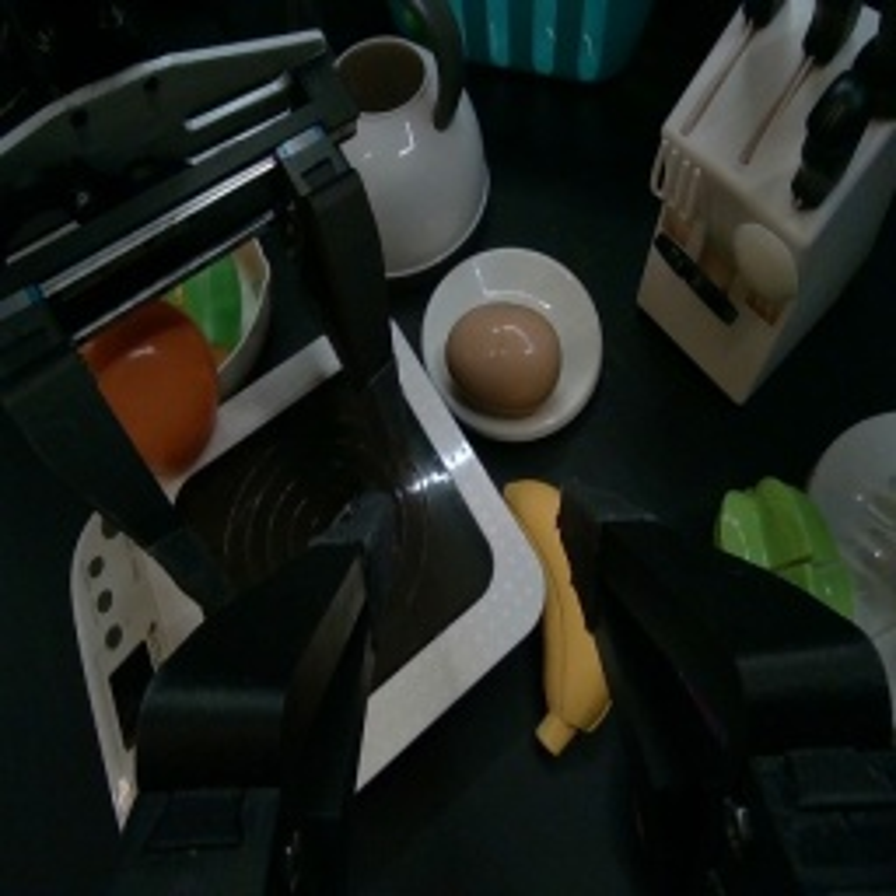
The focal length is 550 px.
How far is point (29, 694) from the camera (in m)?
0.23
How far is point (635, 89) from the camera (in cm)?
35.5
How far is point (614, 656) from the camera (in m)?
0.12
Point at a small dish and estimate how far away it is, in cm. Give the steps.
Location: (579, 344)
Opposite edges: (425, 344), (600, 344)
Size in the image = 600 - 425 = 175 px
True size ≈ 8.7 cm
Depth = focal length * true size / size in the image = 550 * 8.7 / 175 = 27.3 cm
